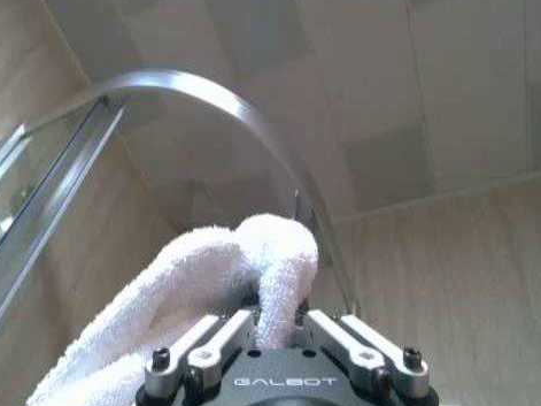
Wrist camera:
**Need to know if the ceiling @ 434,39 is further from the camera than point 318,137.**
No

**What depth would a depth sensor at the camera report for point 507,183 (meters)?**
1.35 m

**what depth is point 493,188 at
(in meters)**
1.36 m

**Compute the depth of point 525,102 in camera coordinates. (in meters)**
1.19 m

